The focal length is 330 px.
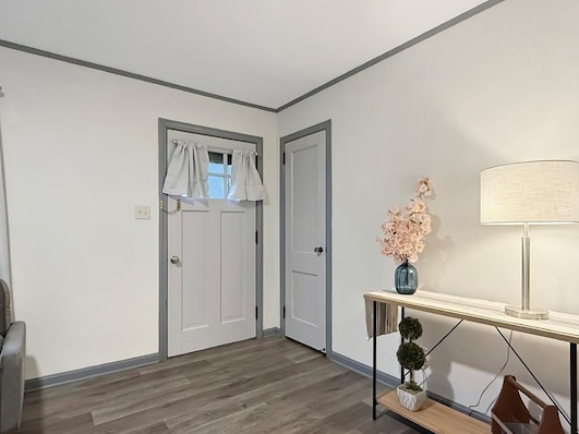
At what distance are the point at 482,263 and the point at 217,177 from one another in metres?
2.37

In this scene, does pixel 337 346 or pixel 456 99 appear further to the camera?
pixel 337 346

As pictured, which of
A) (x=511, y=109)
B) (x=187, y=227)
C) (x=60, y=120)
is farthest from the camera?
(x=187, y=227)

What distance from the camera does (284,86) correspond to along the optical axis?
122 inches

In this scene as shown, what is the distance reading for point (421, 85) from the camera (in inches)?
92.4

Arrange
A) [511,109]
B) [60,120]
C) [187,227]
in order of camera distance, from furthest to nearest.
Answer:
1. [187,227]
2. [60,120]
3. [511,109]

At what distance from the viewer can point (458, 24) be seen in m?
2.15

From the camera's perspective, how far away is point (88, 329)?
2.53m

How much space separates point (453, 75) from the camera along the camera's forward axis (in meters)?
2.18

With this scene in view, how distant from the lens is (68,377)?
242 centimetres

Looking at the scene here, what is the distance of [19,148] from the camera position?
7.56 ft

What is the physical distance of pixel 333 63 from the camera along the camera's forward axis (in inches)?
106

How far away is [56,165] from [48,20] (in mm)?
953

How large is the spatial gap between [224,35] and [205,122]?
1.06 m

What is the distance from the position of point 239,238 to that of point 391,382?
6.21ft

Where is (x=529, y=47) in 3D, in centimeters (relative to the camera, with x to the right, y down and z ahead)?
(128, -90, 186)

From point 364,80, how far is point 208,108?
4.84 feet

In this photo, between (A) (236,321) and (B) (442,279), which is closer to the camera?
(B) (442,279)

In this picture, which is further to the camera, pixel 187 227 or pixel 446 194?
pixel 187 227

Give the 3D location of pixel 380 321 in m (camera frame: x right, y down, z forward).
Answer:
(0.60, 0.70, 2.22)

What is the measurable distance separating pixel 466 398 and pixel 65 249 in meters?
2.94

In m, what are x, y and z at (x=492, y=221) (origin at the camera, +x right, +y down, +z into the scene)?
(0.93, 0.03, 1.56)

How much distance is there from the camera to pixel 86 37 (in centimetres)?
225
